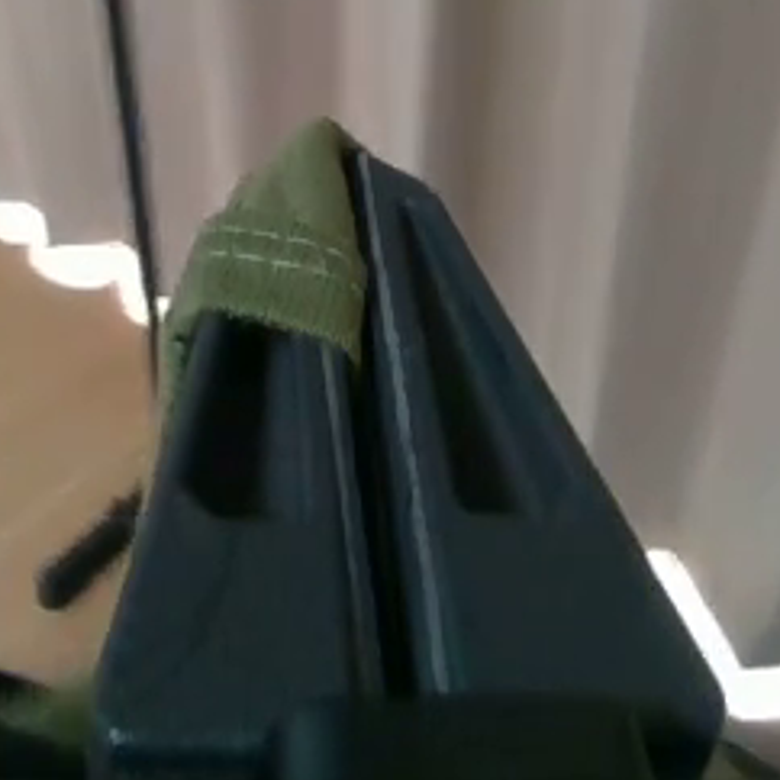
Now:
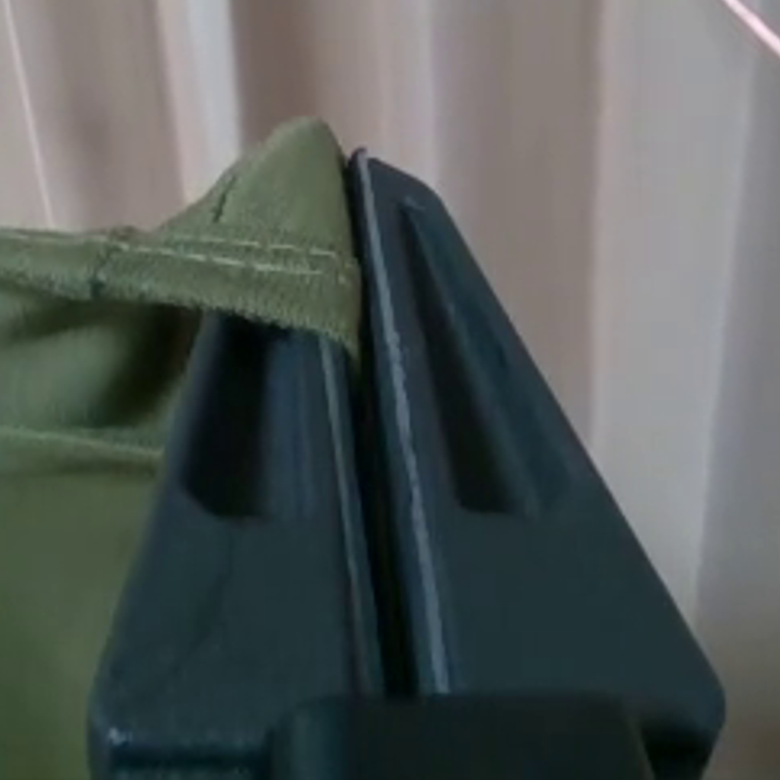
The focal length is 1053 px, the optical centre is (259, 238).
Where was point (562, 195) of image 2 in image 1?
out of view
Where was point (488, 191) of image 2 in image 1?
out of view
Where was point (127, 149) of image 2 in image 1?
out of view
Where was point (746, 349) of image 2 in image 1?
out of view
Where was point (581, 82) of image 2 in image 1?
out of view
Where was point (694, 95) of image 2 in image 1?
out of view
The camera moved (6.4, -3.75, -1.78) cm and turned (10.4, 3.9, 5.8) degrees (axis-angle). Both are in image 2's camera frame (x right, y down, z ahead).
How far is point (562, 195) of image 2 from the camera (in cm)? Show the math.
Match in image 1: out of view, so can't triangulate
Estimated depth ≈ 71.3 cm
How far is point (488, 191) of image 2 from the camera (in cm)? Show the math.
Match in image 1: out of view, so can't triangulate
Estimated depth ≈ 75.4 cm
